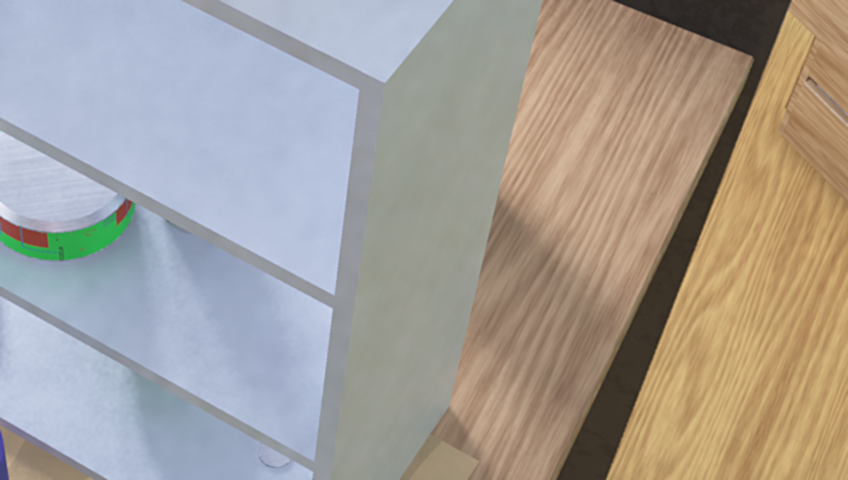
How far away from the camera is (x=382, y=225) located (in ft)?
2.529

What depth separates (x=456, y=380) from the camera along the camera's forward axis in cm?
114.6

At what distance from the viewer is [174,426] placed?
1.089 metres

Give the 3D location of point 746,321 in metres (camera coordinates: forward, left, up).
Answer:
(2.134, -0.393, -0.099)

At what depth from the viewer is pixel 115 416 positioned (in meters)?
1.089

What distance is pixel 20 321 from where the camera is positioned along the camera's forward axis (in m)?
1.123

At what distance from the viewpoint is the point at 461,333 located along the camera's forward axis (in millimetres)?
1055

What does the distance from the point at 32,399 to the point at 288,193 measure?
0.339 m

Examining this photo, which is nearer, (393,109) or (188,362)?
(393,109)

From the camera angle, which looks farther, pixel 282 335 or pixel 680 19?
pixel 680 19

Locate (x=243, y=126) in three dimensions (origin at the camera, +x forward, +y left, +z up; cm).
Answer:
(85.1, 8.8, 5.5)

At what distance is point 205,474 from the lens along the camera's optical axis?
3.513ft

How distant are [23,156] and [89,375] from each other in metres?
0.188

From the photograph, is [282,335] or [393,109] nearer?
[393,109]

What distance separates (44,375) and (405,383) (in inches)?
10.28

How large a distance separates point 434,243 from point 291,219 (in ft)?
0.296

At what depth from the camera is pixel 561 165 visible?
127.0 cm

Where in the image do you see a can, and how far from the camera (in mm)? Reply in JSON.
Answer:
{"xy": [55, 207], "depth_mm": 951}
